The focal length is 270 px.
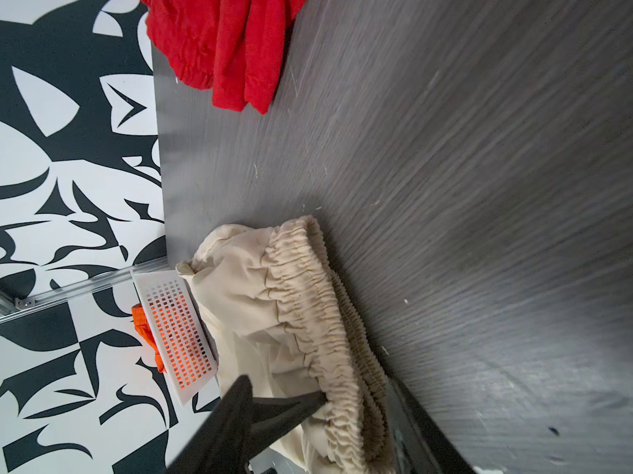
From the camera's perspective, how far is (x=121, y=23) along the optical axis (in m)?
0.39

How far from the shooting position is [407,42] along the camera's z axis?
0.11 m

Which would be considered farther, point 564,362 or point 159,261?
point 159,261

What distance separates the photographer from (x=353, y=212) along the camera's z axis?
0.16 meters

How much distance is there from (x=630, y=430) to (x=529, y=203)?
0.244ft

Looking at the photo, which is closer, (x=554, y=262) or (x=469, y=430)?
(x=554, y=262)

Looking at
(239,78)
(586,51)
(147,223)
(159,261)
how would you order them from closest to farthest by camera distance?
(586,51) < (239,78) < (147,223) < (159,261)

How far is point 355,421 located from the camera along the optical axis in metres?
0.14

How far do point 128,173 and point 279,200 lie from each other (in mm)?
557

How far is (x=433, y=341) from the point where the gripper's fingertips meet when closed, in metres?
0.07

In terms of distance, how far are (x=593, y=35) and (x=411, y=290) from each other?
0.344 feet

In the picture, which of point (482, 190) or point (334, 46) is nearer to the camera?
point (482, 190)

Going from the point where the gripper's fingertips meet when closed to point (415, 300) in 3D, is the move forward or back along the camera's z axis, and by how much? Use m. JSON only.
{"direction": "forward", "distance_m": 0.044}

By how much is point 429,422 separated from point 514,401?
7.3 centimetres

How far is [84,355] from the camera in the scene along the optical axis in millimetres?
769

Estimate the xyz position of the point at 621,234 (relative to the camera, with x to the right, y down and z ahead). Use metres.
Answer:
(0.086, -0.001, 0.075)

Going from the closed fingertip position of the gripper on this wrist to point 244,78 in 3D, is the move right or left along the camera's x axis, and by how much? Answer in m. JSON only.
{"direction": "left", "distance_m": 0.050}

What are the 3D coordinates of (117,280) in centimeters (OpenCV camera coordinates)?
(-65.2, 13.3, 88.0)

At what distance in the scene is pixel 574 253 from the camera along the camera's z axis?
0.08 meters

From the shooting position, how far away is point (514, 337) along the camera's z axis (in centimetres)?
10.4

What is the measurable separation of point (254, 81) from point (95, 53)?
1.343ft

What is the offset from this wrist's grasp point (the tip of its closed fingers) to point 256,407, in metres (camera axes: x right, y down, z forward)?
(-0.031, 0.032, 0.044)

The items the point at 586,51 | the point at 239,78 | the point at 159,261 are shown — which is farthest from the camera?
the point at 159,261

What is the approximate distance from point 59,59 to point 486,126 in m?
0.56

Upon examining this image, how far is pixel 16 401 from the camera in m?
0.68

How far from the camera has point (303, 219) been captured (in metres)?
0.17

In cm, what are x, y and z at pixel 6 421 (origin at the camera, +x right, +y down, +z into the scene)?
(-76.2, 42.7, 65.4)
